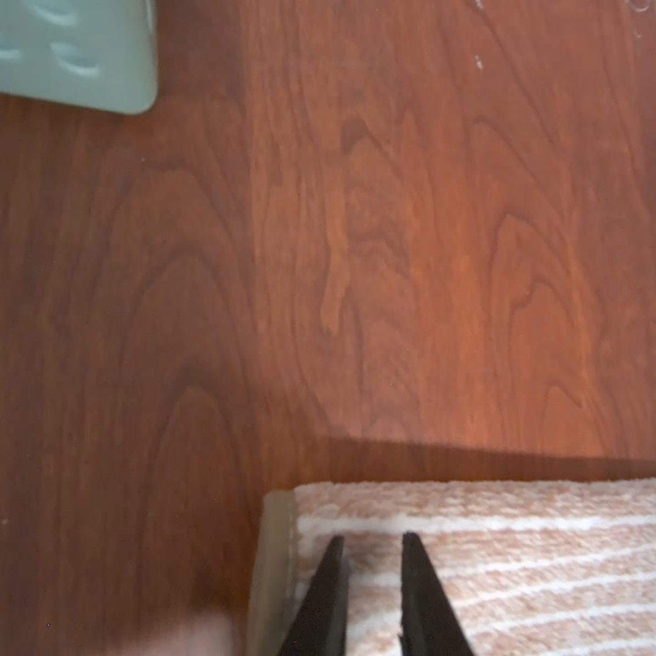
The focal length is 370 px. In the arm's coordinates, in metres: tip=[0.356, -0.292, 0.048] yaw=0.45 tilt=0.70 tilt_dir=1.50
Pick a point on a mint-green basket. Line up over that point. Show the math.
Mint-green basket: at (4, 51)
Going straight down, the gripper lands at: (353, 514)
Gap right in the image ≈ -0.087 m
Gap up in the image ≈ 0.107 m
Image right, in the arm's axes = (cos(yaw), sin(yaw)) = (cos(0.45), sin(0.45)) = (0.900, 0.435)
Image up, in the arm's axes = (-sin(yaw), cos(yaw)) = (-0.435, 0.900)
Move = gap right × image right + gap up × image up = -0.087 × (0.900, 0.435) + 0.107 × (-0.435, 0.900) = (-0.125, 0.058) m
New position = tip + move = (0.356, -0.292) + (-0.125, 0.058) = (0.231, -0.234) m
Distance to move = √((-0.125)² + 0.058²) = 0.138 m
Lined up to begin with (within 0.02 m)? 0.138 ≥ 0.02, so no
